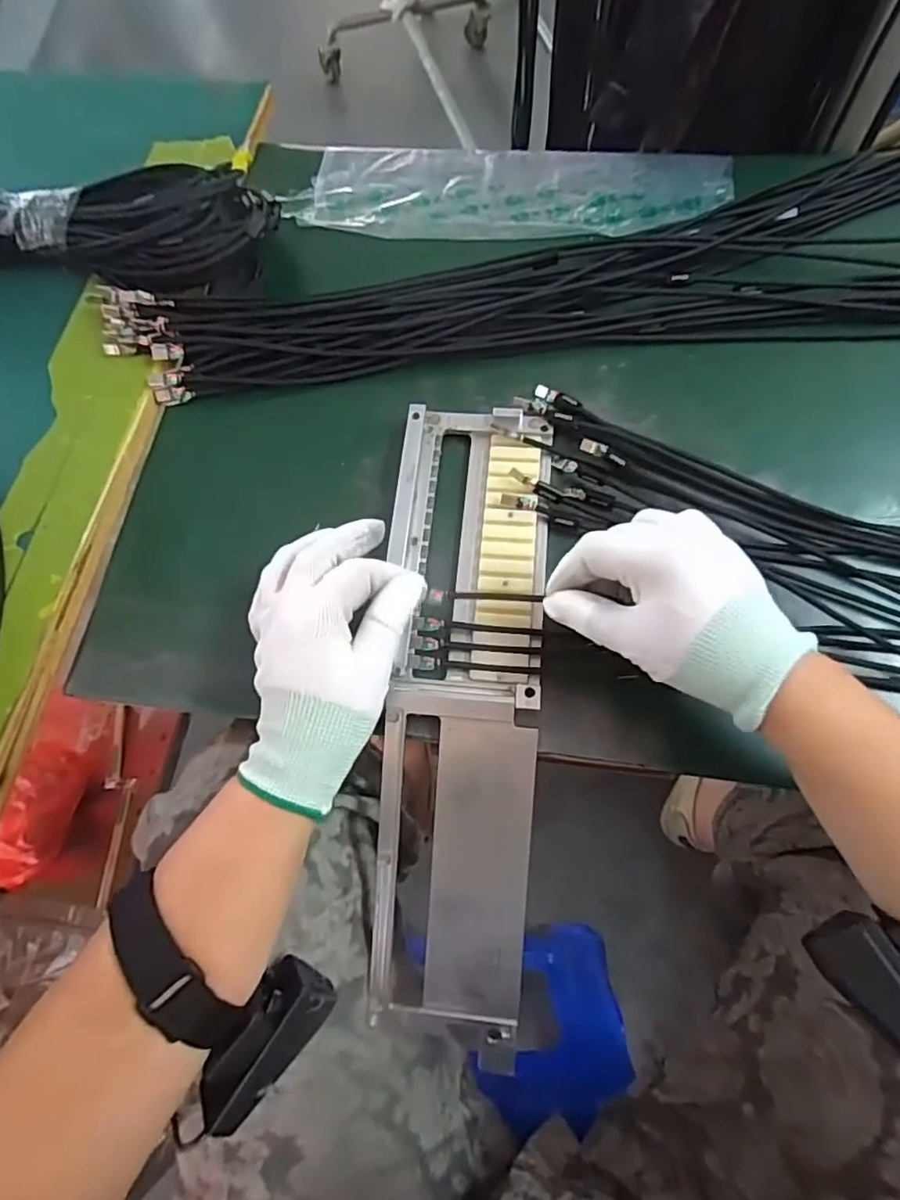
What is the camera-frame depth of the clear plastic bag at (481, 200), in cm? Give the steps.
Opposite edges: (282, 200), (732, 197)
True size across the view ≈ 37.8 cm
Size in the image = sqrt((732 - 282)^2 + (200 - 197)^2) = 450 px
Focal length ≈ 600 px
Depth = focal length * true size / size in the image = 600 * 37.8 / 450 = 50.4 cm
